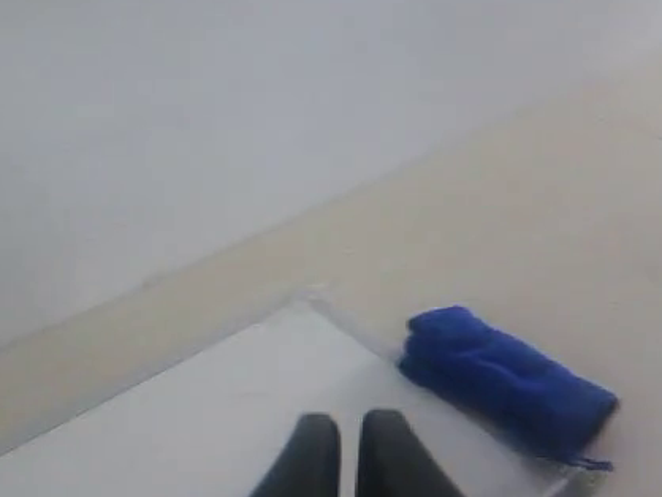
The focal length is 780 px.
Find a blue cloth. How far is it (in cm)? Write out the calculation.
Location: (504, 375)
Edge pixels: (409, 330), (596, 437)
Size in the image = √((596 - 409)² + (437 - 330)²) = 215 px
True size ≈ 15.7 cm
Depth = focal length × true size / size in the image = 780 × 15.7 / 215 = 57.0 cm
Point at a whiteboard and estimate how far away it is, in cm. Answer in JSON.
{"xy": [86, 491], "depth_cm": 53.7}
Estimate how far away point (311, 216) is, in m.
0.810
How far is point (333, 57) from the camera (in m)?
0.721
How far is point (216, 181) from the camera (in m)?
0.701
